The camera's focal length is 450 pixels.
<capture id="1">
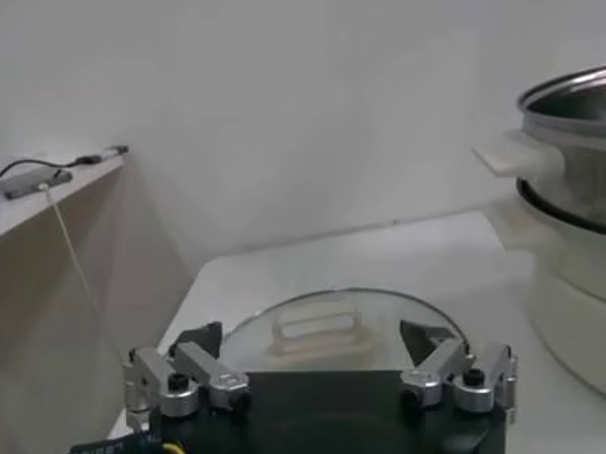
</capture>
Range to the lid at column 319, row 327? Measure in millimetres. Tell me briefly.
Approximately 438 mm.
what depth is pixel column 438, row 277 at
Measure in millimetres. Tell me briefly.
It's about 570 mm away.
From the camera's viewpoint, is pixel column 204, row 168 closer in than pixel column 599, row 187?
no
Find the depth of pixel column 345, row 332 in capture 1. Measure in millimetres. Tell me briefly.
I'd say 429 mm.
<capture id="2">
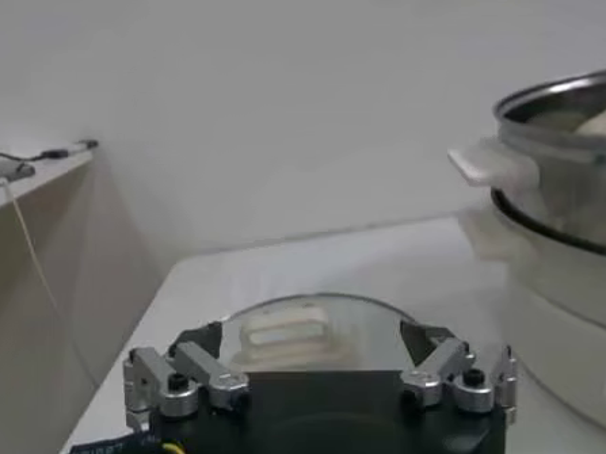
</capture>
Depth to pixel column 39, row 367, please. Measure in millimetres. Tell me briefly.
Depth: 870 mm.
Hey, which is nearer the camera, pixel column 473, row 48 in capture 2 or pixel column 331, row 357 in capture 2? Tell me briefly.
Pretty sure it's pixel column 331, row 357 in capture 2.
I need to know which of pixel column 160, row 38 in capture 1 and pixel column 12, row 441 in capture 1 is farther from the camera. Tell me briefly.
Pixel column 12, row 441 in capture 1 is farther.
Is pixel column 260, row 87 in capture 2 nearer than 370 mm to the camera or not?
no
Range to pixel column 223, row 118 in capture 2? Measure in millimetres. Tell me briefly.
Looks like 687 mm.
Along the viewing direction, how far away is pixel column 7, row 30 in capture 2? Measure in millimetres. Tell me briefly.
Around 651 mm.
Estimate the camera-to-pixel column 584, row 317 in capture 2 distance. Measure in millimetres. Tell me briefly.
Looks like 306 mm.
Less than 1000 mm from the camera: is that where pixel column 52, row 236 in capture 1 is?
yes
